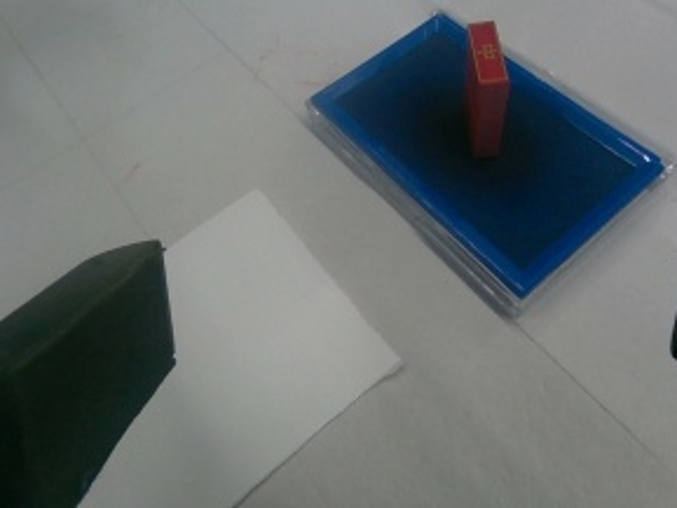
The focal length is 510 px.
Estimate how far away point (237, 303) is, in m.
0.210
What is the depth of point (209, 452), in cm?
18.2
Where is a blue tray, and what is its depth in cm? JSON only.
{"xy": [518, 207], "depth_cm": 19.9}
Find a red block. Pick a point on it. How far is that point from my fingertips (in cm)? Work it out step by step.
Where the fingertips would meet: pixel (414, 256), depth ~ 11.2 cm
Red block: pixel (486, 78), depth ~ 17.7 cm
Forward = object depth - fingertip depth = 17.7 - 11.2 = 6.5 cm
Right of the fingertips ~ 3.0 cm
Down from the fingertips ~ -5.8 cm
Distance = sqrt(forward**2 + right**2 + down**2) = sqrt(6.5**2 + 3.0**2 + (-5.8)**2) = 9.2 cm
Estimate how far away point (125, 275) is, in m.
0.078
